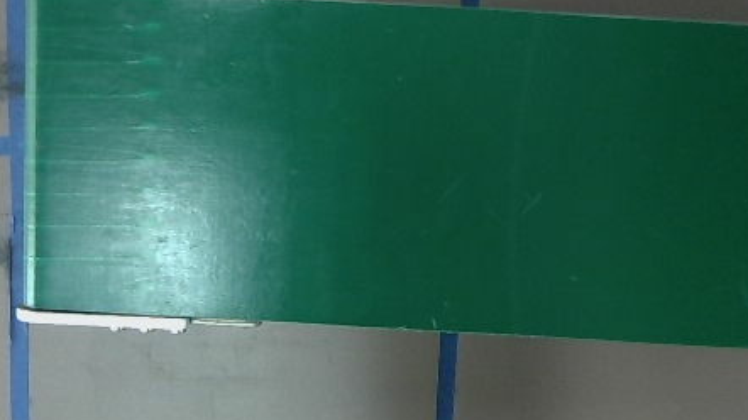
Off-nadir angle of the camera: 7°
